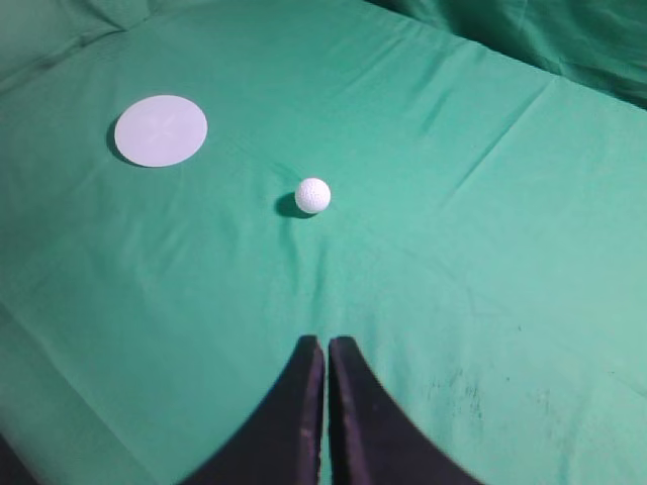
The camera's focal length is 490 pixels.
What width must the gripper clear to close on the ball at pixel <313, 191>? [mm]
39mm
